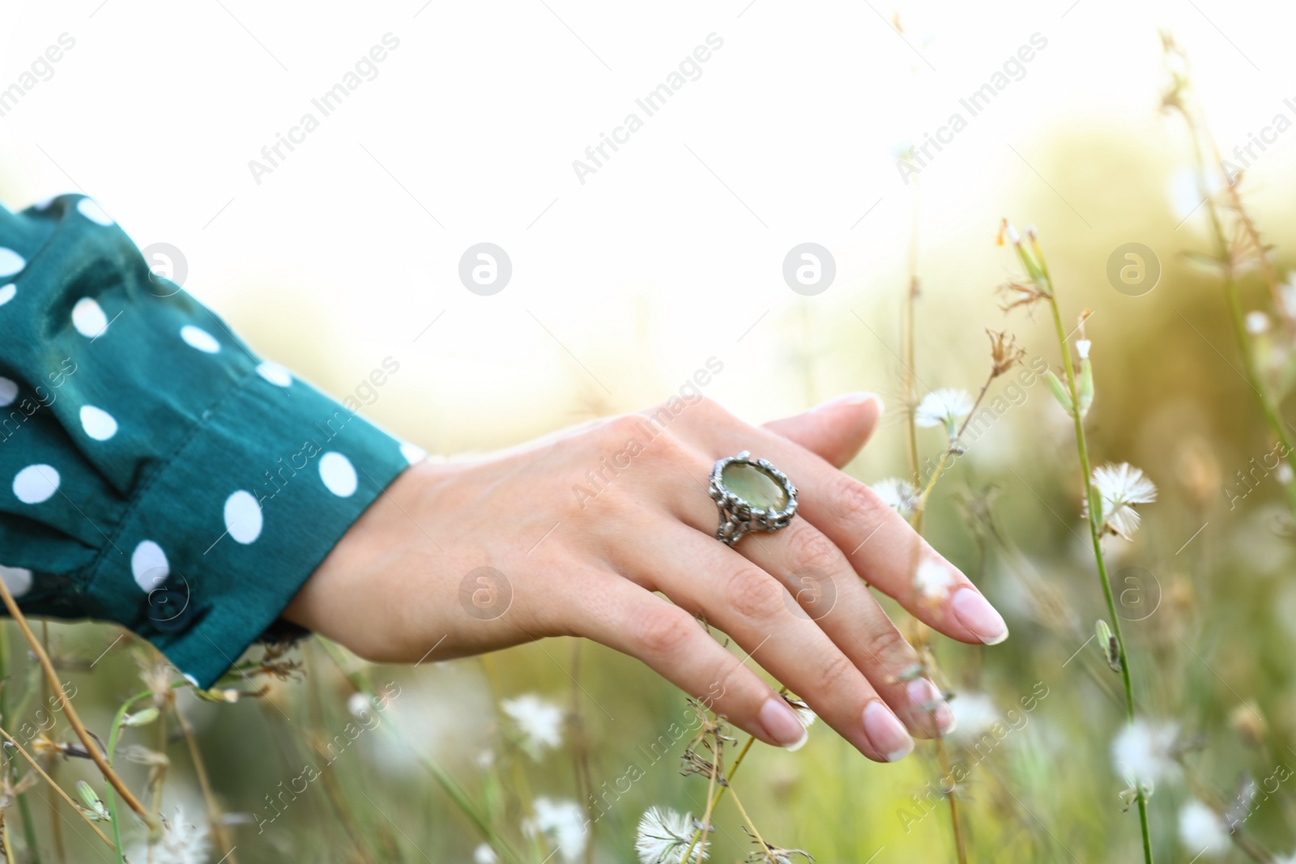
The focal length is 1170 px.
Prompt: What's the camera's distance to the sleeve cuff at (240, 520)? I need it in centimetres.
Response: around 32.5 centimetres

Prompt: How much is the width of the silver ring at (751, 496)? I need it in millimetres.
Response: around 25 millimetres

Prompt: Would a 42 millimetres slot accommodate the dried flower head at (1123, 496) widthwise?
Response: yes

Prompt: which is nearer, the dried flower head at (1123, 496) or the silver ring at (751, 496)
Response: the dried flower head

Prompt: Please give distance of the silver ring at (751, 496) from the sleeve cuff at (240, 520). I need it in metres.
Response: around 0.142 metres

